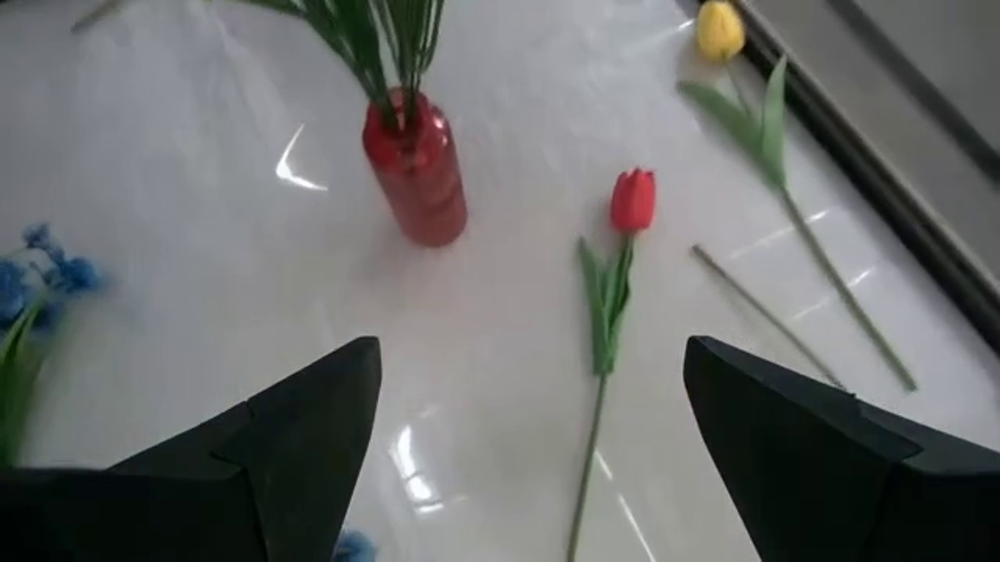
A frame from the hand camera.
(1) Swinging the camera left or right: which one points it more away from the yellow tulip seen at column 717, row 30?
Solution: left
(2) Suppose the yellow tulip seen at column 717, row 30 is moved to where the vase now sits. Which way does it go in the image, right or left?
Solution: left
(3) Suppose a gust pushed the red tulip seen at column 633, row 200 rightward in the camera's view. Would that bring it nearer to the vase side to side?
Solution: no
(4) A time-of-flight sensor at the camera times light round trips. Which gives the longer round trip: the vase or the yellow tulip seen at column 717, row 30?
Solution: the yellow tulip
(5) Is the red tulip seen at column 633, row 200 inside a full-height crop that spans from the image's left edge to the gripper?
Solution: no
